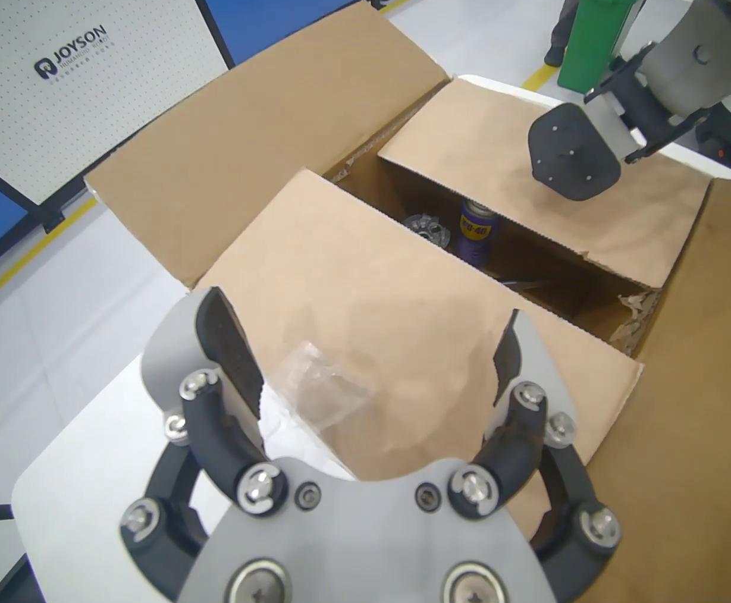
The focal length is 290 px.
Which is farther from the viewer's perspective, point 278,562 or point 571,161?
point 571,161

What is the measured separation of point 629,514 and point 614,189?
18.7cm

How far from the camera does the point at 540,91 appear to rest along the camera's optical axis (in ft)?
4.776

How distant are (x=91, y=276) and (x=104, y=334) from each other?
384mm

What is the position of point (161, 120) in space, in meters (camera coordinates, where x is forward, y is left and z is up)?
(0.208, 0.158, 0.139)

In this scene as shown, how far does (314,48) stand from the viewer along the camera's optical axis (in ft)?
0.788

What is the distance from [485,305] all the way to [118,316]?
156.0 cm

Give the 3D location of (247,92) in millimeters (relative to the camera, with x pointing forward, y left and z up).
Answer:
(223, 97, 171)

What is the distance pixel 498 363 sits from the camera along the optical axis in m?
0.116

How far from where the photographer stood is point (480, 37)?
180.4 centimetres

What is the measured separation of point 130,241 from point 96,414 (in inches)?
56.64

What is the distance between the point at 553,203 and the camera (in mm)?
179

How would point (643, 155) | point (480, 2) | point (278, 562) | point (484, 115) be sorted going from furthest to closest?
point (480, 2) > point (484, 115) > point (643, 155) > point (278, 562)

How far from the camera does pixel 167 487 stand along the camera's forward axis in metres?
0.069

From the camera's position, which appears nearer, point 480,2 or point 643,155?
point 643,155

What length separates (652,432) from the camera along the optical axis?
0.110 m

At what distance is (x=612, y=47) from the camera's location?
44.67 inches

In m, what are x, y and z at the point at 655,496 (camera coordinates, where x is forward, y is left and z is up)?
(0.097, -0.112, -0.077)

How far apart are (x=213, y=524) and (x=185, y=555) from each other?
301 mm

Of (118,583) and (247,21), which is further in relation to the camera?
(247,21)

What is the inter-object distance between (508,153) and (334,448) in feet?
0.747

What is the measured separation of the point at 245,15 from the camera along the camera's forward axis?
1668 mm

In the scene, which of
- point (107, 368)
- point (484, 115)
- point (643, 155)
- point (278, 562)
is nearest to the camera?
point (278, 562)
